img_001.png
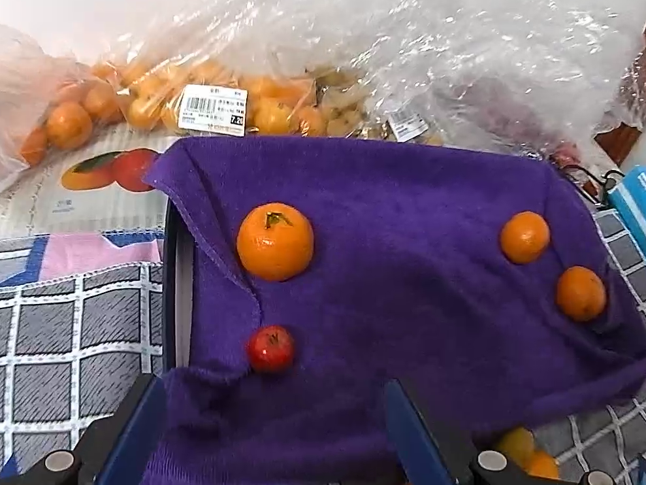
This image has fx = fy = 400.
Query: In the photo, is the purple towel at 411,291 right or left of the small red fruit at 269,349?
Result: right
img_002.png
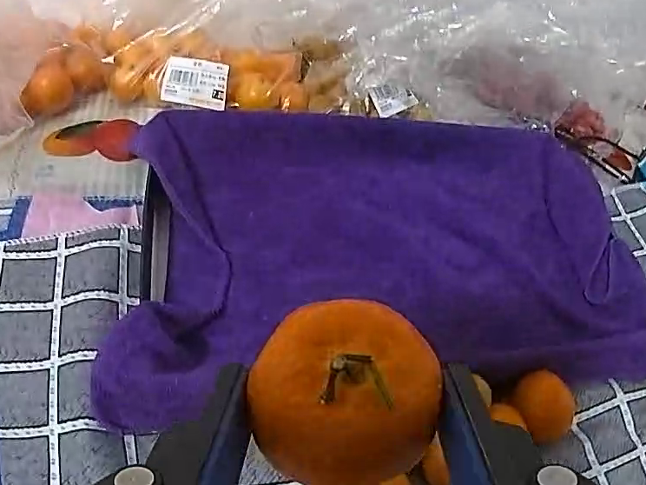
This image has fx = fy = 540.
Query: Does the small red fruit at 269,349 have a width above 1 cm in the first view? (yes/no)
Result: yes
